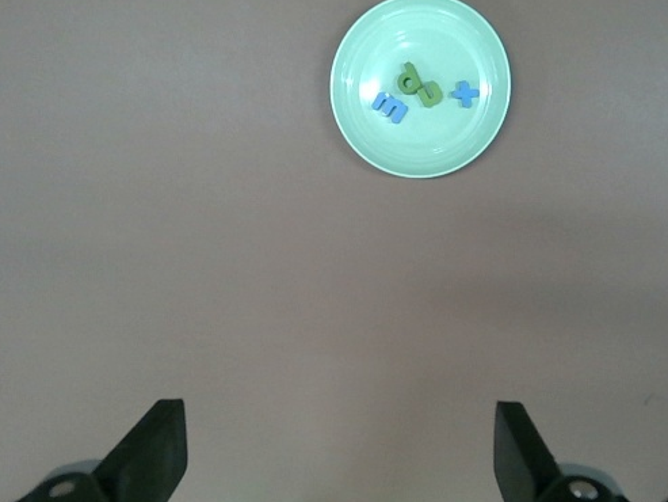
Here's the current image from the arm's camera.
distance between the point at (x=306, y=475) and the point at (x=46, y=76) (cm) = 59.9
camera-to-point at (x=132, y=472) distance (cm) = 12.3
depth at the point at (x=195, y=433) (cm) = 72.4
